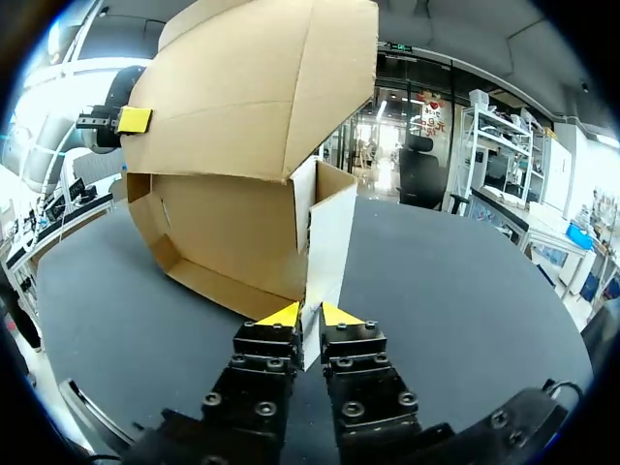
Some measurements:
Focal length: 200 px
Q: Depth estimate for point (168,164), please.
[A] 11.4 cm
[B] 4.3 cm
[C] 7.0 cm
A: A
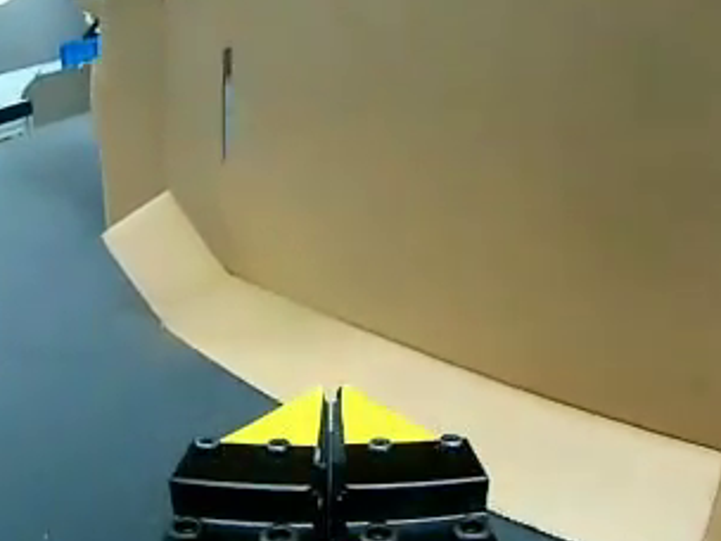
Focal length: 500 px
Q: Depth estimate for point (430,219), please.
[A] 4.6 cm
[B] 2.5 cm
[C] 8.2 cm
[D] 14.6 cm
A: D
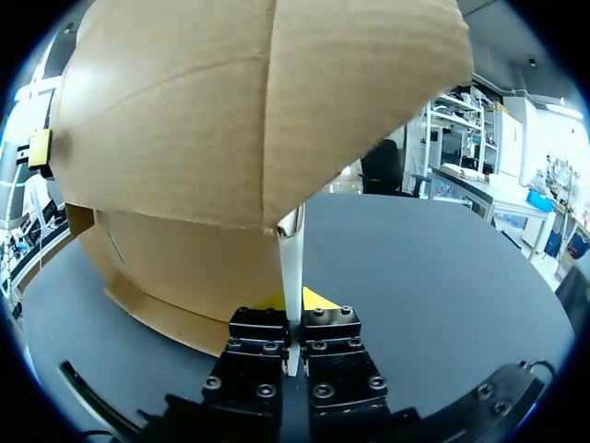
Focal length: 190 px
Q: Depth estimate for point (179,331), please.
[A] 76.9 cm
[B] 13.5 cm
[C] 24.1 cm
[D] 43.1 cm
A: B
